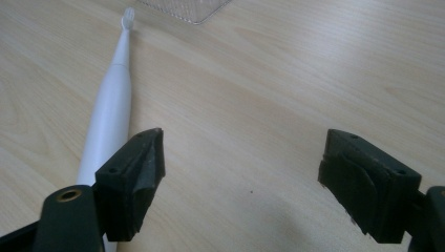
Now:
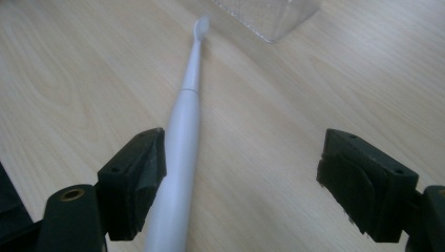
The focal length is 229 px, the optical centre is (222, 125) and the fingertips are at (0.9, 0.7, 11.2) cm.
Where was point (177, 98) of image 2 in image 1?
[107, 74]
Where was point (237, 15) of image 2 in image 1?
[165, 10]
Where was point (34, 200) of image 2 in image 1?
out of view
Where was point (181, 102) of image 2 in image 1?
[109, 75]
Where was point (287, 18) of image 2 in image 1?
[208, 3]
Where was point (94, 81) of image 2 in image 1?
[26, 82]
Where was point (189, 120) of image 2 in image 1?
[118, 88]
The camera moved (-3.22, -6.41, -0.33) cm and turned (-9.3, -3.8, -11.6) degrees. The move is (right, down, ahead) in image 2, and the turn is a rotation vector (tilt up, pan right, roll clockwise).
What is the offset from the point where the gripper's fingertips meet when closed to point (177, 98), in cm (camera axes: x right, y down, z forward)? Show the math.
Same point in image 1: (107, 74)
Lens distortion: small
Without the rotation = (107, 74) rotated by (9.3, 3.8, 11.6) degrees = (136, 14)
Parallax in y = 14 − 98 = -84 px
Pixels from centre = 14 − 125 = -111 px
Depth = (focal length × move down − pixels from centre × move ahead) ÷ parallax = (229 × (-6.41) − (-111) × (-0.33)) ÷ (-84) = (-1467.89 − 36.63) ÷ (-84) = -1504.52 ÷ (-84) = 17.9 cm
Right of the camera = (x − centre x) × depth ÷ focal length = (177 − 222) × 17.9 ÷ 229 = -3.5 cm
Down from the camera = (y − centre y) × depth ÷ focal length = (98 − 125) × 17.9 ÷ 229 = -2.1 cm
From the fingertips = (right, down, depth) − fingertips = (-3.5, -2.1, 17.9) − (0.9, 0.7, 11.2) = (-4.4, -2.8, 6.7) cm
If I closed now, would that point be between the fingertips? no
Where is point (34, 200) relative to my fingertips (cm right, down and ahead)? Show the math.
Same point in image 1: out of view, so can't triangulate
Estimated depth ≈ 16.3 cm
Right of the camera = (x − centre x) × depth ÷ focal length = (34 − 222) × 16.3 ÷ 229 = -13.4 cm
Down from the camera = (y − centre y) × depth ÷ focal length = (200 − 125) × 16.3 ÷ 229 = 5.3 cm
From the fingertips = (right, down, depth) − fingertips = (-13.4, 5.3, 16.3) − (0.9, 0.7, 11.2) = (-14.3, 4.6, 5.1) cm
If I closed now, would that point be between the fingertips? no
